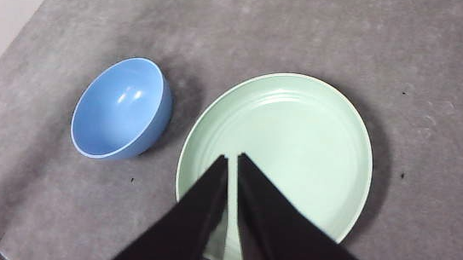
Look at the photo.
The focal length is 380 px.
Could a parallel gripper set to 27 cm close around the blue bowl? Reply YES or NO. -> YES
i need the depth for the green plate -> About 40.6 cm
